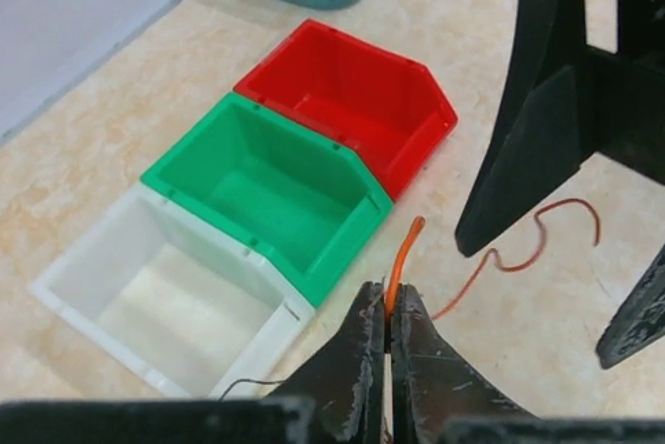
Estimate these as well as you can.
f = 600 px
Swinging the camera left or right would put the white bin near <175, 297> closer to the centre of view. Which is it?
left
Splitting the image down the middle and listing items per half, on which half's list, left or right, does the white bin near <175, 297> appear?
left
